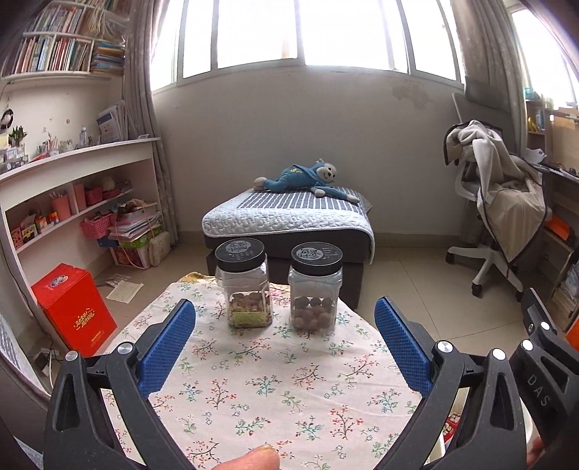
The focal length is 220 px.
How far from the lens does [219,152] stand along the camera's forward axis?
3.868 ft

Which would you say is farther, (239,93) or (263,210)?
(239,93)

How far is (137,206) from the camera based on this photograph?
3.451 ft

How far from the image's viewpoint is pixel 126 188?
44.69 inches

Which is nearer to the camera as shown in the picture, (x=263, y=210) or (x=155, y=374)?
(x=155, y=374)

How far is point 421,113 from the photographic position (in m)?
0.931

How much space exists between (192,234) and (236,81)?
0.994 metres

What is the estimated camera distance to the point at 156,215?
1.190 m

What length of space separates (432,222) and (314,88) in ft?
3.463

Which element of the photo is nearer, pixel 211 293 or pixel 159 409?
pixel 159 409

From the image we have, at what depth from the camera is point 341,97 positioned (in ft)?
3.215

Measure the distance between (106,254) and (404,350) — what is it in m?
1.634

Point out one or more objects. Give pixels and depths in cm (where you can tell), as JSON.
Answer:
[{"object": "red box", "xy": [72, 307]}, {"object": "quilted ottoman", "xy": [290, 224], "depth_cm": 66.2}, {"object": "floral tablecloth", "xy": [282, 391], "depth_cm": 29.6}]

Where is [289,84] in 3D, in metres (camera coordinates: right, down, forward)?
(0.023, -0.824, 0.983)

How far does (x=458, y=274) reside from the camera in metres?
0.929

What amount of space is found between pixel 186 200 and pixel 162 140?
0.440 m

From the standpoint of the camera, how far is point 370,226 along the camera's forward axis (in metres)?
0.645

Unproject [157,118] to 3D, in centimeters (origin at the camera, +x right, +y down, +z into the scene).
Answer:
(-81.8, -77.8, 110.7)
